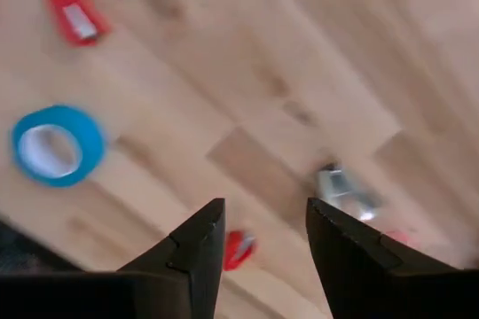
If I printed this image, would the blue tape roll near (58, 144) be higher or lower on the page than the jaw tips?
Higher.
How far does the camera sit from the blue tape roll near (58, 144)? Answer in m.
About 0.244 meters.
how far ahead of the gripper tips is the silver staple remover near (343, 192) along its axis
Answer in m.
About 0.137 meters.
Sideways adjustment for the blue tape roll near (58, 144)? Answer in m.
Left by 0.167 meters.
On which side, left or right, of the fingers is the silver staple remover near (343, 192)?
Right.
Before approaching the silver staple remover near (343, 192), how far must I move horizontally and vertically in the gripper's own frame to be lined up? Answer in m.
Right by 0.082 meters and down by 0.063 meters.
